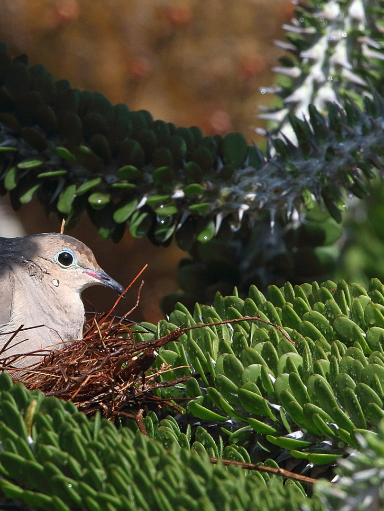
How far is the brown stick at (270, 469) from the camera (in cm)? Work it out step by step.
Edge pixels: (211, 457), (317, 481)
Real size: about 4.1 cm
Size in the image = sqrt((317 - 211)^2 + (481 - 457)^2) = 109 px
Focal length: about 13720 px
Distance = focal length * real size / size in the image = 13720 * 4.1 / 109 = 516.1 cm
